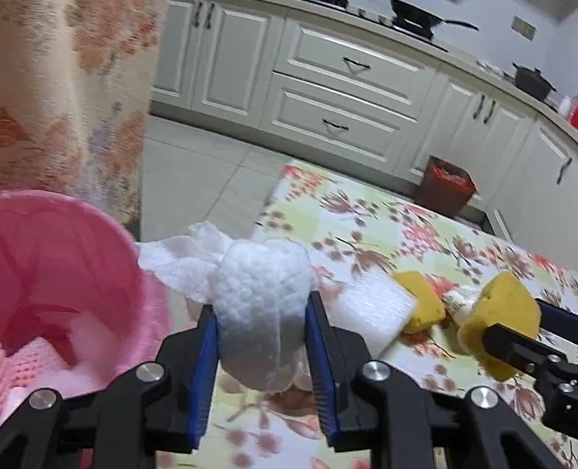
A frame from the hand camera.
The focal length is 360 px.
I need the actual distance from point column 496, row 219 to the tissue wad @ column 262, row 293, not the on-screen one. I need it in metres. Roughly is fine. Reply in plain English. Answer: The distance of point column 496, row 219 from the tissue wad @ column 262, row 293 is about 1.91 meters.
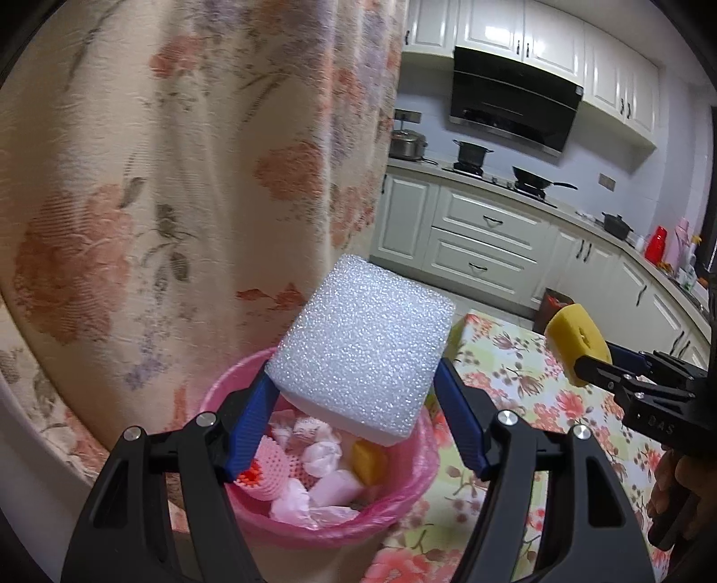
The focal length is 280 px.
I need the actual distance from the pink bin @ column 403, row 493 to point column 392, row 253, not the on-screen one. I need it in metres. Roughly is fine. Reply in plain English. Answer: The distance of the pink bin @ column 403, row 493 from point column 392, row 253 is about 1.76 meters.
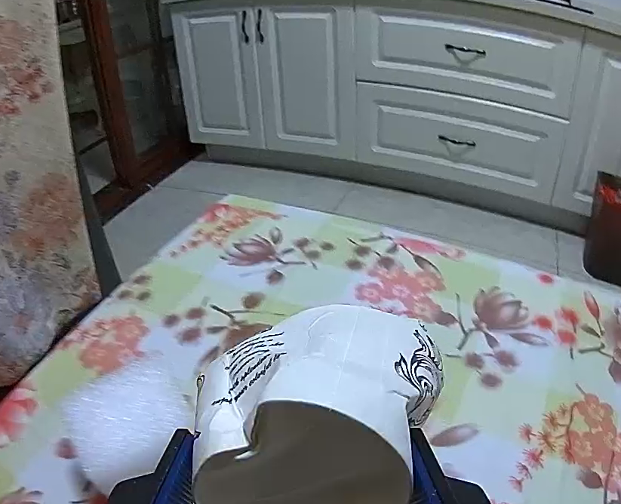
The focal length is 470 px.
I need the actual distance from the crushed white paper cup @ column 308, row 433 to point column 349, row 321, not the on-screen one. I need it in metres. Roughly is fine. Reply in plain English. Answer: The distance of the crushed white paper cup @ column 308, row 433 from point column 349, row 321 is about 0.04 meters.
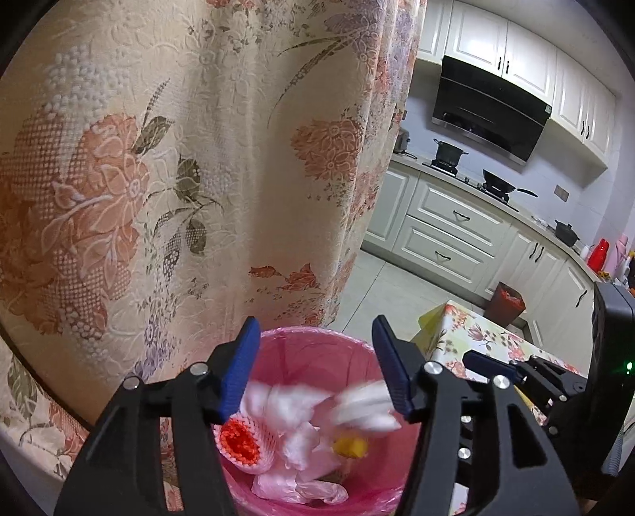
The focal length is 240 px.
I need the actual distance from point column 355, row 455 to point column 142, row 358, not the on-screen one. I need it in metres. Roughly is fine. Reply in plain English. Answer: The distance of point column 355, row 455 from point column 142, row 358 is about 0.28 meters.
